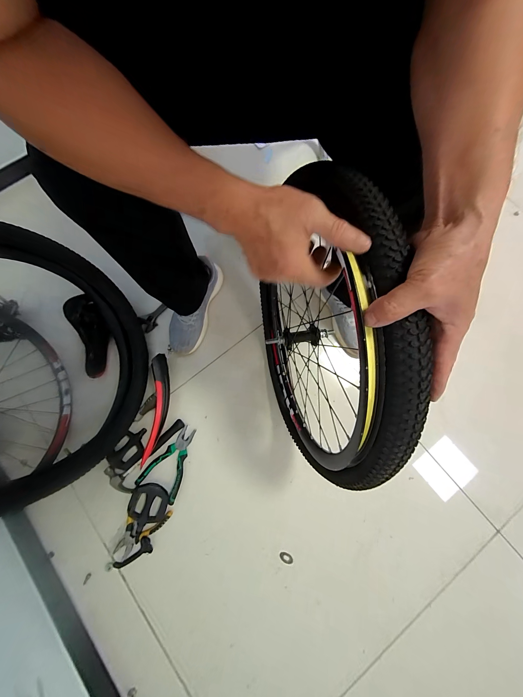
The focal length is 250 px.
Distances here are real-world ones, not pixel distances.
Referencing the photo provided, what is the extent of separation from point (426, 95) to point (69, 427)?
0.926 m

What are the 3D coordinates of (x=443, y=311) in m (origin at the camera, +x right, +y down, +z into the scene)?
(0.168, -0.034, 0.233)

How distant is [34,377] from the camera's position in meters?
0.657

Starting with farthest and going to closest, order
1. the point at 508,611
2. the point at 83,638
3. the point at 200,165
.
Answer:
the point at 508,611 → the point at 83,638 → the point at 200,165

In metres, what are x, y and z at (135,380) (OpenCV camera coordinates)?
(-0.345, 0.088, 0.688)

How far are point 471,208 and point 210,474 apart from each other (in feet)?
2.348

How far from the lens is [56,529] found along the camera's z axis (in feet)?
2.041

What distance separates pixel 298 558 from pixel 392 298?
694 millimetres

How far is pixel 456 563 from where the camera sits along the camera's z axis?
0.616 m

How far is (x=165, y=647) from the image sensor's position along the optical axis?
0.577 metres

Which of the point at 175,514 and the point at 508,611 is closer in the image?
the point at 175,514

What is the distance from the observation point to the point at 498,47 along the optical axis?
0.669 ft

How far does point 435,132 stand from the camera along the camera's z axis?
233mm

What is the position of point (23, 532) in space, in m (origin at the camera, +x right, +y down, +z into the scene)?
(-0.564, 0.436, 0.596)

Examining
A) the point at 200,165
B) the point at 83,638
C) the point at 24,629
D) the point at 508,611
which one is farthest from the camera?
the point at 508,611

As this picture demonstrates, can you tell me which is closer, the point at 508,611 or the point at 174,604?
the point at 174,604

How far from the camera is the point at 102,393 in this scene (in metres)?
0.721

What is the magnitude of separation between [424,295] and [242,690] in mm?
902

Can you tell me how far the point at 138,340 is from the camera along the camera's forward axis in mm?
712

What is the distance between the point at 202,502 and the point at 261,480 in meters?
0.161

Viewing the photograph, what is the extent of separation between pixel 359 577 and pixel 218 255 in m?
0.917

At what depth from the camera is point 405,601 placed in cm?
58.8

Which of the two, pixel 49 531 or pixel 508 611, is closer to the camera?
pixel 49 531
